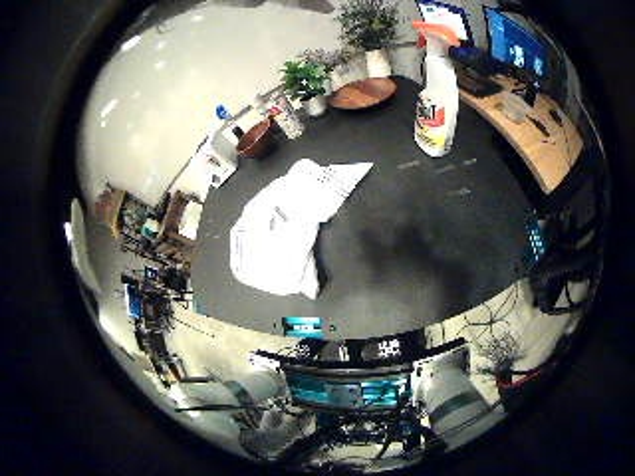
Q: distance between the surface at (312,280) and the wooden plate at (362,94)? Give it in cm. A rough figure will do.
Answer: 62
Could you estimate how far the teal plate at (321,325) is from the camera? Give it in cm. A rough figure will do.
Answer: not in this picture
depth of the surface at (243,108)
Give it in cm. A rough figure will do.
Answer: 64
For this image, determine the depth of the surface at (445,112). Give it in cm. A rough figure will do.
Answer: 20
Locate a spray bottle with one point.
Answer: (437,90)
